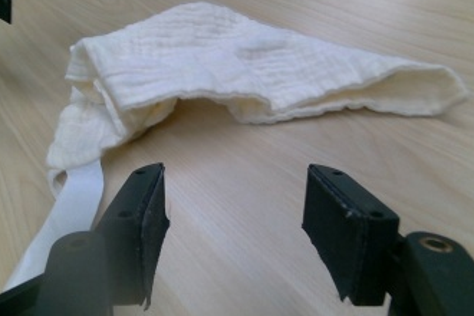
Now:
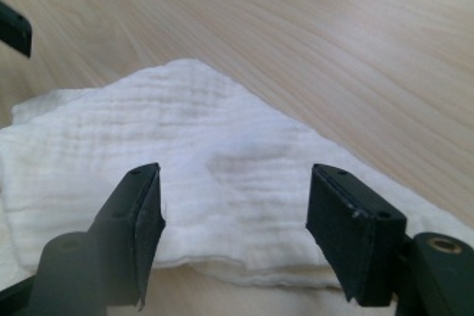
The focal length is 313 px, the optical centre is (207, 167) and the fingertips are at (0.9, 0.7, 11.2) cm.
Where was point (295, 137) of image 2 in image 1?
[289, 36]
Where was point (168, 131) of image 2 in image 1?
[201, 41]
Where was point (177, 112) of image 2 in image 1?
[205, 30]
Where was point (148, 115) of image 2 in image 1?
[187, 31]
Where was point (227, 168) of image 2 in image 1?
[248, 56]
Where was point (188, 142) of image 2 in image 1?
[216, 47]
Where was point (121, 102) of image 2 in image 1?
[166, 24]
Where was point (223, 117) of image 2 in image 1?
[237, 33]
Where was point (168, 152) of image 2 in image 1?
[204, 53]
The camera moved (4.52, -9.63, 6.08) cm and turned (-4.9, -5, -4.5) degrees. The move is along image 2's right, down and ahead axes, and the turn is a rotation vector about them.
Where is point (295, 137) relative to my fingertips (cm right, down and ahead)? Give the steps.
Match in image 1: (289, 36)
Lens distortion: small
Without the rotation = (289, 36) rotated by (4.9, 5, 4.5) degrees = (335, 7)
Shift in y = 7 - 137 = -130 px
Pixels from centre = 7 - 167 = -160 px
Depth = (focal length · move down - pixels from centre · move ahead) / shift = (313 · (-9.63) - (-160) · 6.08) / (-130) = (-3014.19 - (-972.8)) / (-130) = -2041.39 / (-130) = 15.7 cm
Right of the camera = (x - centre x) · depth / focal length = (295 - 207) · 15.7 / 313 = 4.4 cm
Down from the camera = (y - centre y) · depth / focal length = (137 - 167) · 15.7 / 313 = -1.5 cm
Offset = (right, down, depth) - fingertips = (4.4, -1.5, 15.7) - (0.9, 0.7, 11.2) = (3.5, -2.2, 4.5) cm
Between the fingers? no
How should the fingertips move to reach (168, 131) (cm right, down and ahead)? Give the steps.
Match in image 1: (201, 41)
Lens distortion: small
Without the rotation = (201, 41) rotated by (4.9, 5, 4.5) degrees = (240, 9)
Shift in y = 9 - 131 = -122 px
Pixels from centre = 9 - 167 = -158 px
Depth = (focal length · move down - pixels from centre · move ahead) / shift = (313 · (-9.63) - (-158) · 6.08) / (-122) = (-3014.19 - (-960.64)) / (-122) = -2053.55 / (-122) = 16.8 cm
Right of the camera = (x - centre x) · depth / focal length = (168 - 207) · 16.8 / 313 = -2.1 cm
Down from the camera = (y - centre y) · depth / focal length = (131 - 167) · 16.8 / 313 = -1.9 cm
Offset = (right, down, depth) - fingertips = (-2.1, -1.9, 16.8) - (0.9, 0.7, 11.2) = (-3.0, -2.6, 5.6) cm
Between the fingers? no
